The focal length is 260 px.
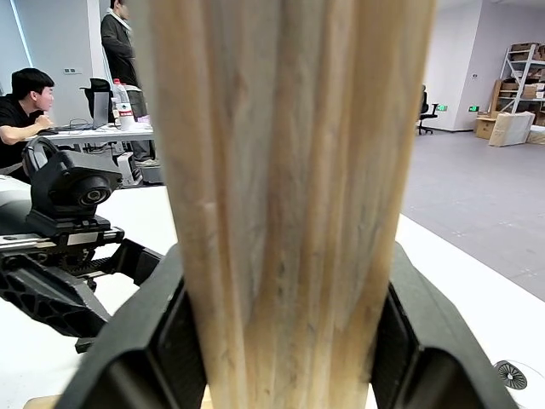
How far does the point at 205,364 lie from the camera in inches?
2.65

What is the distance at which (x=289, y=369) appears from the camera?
0.067 meters

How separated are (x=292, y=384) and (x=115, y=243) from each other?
21.0 cm

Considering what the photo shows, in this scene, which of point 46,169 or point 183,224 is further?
point 46,169

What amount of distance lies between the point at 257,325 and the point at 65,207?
0.197m

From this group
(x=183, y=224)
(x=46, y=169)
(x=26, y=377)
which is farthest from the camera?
(x=26, y=377)

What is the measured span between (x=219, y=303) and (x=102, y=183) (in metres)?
0.191

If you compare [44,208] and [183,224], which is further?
[44,208]

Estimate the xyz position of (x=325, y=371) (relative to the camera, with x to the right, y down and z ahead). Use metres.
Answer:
(0.011, 0.040, 0.067)

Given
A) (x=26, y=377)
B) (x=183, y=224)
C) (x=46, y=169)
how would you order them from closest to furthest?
1. (x=183, y=224)
2. (x=46, y=169)
3. (x=26, y=377)

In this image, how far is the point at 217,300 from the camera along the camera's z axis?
0.198 ft

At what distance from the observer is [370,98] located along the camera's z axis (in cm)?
4.6

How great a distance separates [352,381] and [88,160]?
22.8cm

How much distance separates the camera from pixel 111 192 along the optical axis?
20.7cm

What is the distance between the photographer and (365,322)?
0.201 ft

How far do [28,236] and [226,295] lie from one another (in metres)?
0.188

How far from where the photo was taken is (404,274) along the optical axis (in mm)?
62

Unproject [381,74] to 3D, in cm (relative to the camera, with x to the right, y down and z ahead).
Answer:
(1.7, -2.5, 4.5)

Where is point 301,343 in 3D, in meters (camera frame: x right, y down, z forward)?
(0.005, 0.031, 0.064)

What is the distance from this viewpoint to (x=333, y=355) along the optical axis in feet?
0.212

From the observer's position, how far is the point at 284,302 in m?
0.060

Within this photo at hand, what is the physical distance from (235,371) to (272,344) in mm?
13

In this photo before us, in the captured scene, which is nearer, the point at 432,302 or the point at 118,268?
the point at 432,302
